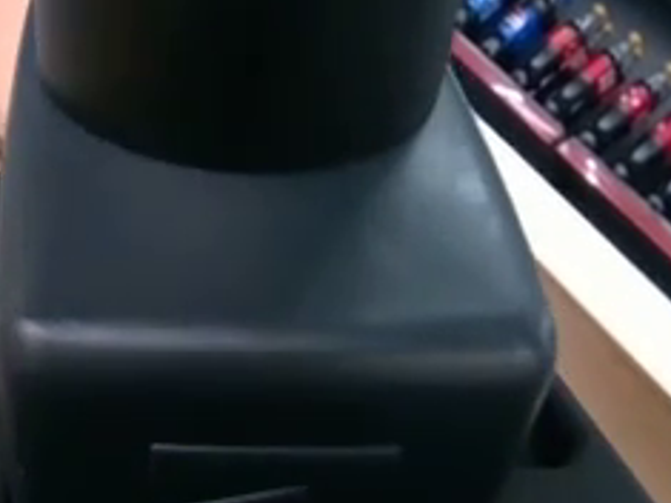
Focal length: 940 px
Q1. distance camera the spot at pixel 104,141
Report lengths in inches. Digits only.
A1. 2.7

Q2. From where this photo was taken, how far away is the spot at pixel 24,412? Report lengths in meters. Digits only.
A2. 0.059

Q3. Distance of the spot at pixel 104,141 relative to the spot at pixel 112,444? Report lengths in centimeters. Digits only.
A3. 2.3

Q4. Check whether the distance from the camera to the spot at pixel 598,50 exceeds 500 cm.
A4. no

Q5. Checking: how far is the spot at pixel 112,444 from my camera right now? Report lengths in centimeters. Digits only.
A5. 6.1

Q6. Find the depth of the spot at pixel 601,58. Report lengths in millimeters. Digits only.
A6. 2041

